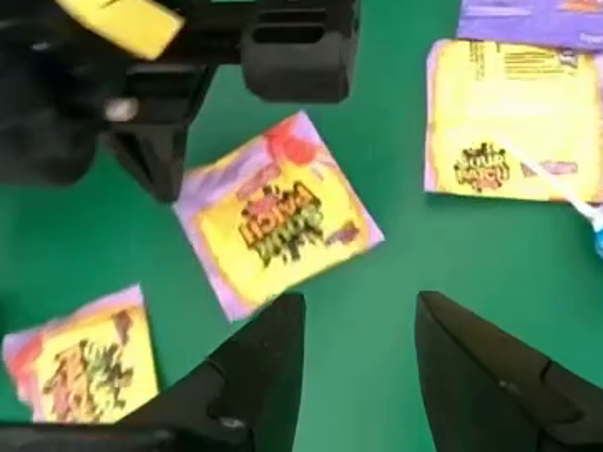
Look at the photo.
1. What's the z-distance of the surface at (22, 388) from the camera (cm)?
Approximately 25.5 cm
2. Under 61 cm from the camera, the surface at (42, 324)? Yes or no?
Yes
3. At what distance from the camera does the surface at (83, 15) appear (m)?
Approximately 0.142 m
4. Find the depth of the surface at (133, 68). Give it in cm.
Approximately 19.4 cm
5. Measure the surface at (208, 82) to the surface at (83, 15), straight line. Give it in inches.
Approximately 2.5 in
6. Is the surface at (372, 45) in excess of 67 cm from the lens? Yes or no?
No
